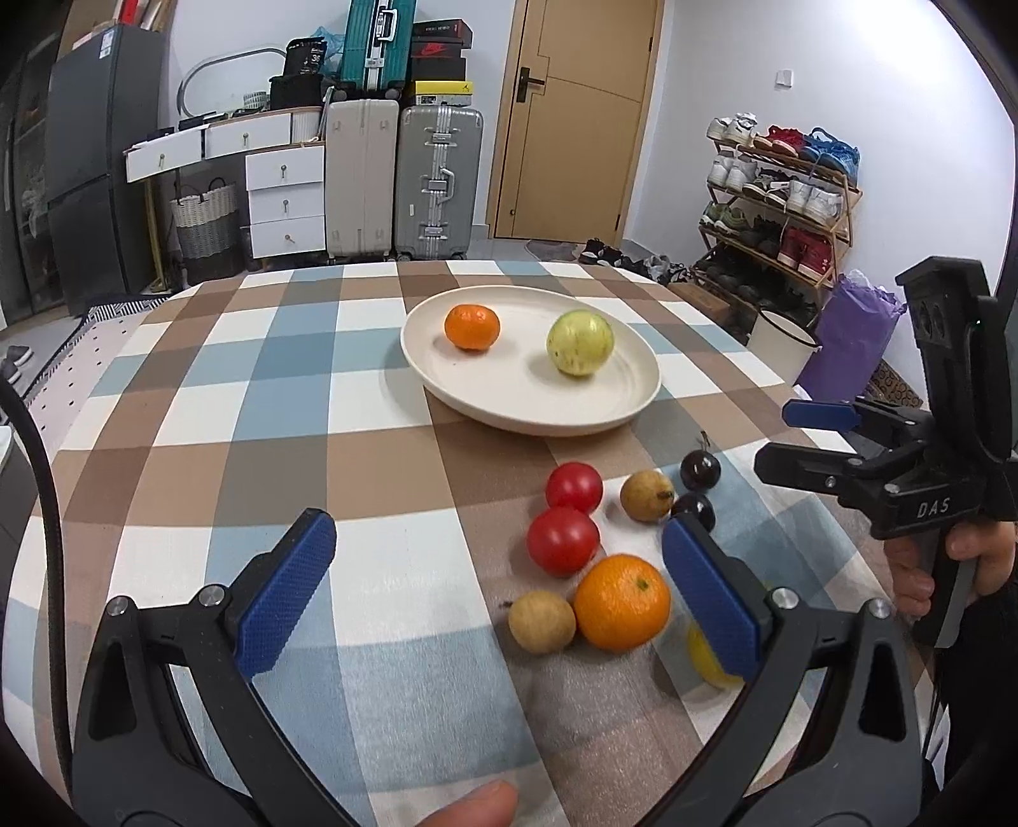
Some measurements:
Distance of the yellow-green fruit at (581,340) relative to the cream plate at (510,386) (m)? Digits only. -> 0.061
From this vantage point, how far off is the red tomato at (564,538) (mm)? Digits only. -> 159
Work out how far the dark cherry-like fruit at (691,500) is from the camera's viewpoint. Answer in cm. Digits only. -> 18.8
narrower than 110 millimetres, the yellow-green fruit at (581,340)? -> Yes.
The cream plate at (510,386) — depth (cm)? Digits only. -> 28.0
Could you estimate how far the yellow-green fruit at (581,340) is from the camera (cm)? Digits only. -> 27.3
